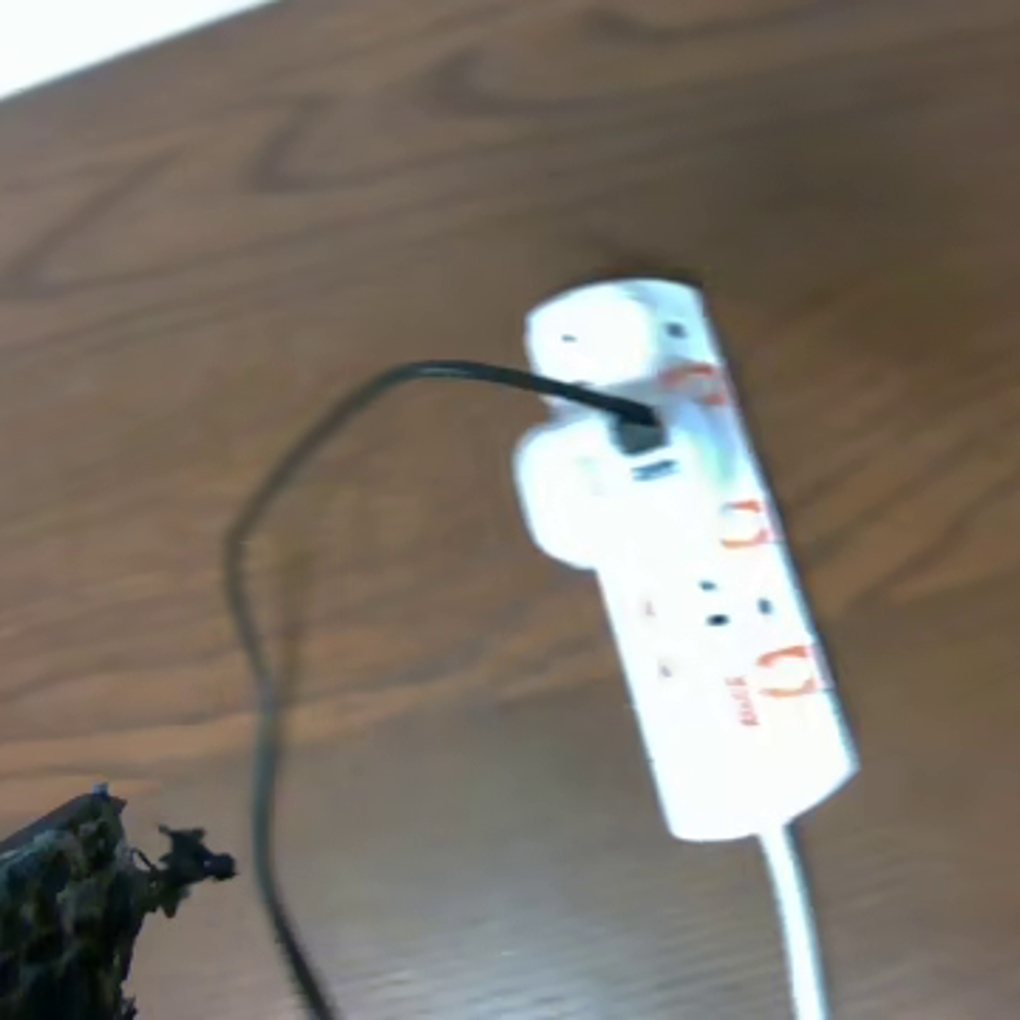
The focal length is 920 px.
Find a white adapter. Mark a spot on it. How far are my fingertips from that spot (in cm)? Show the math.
Where the fingertips would meet: at (556, 843), depth ≈ 9.5 cm
White adapter: at (653, 511), depth ≈ 30.9 cm
Ahead = object depth - fingertip depth = 30.9 - 9.5 = 21.4 cm
Right of the fingertips ≈ 3.2 cm
Down from the fingertips ≈ -3.3 cm
Straight-line distance = √(ahead² + right² + down²) = √(21.4² + 3.2² + (-3.3)²) = 21.9 cm
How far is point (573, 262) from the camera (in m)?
0.394
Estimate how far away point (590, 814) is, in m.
0.347
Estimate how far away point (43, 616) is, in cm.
40.3
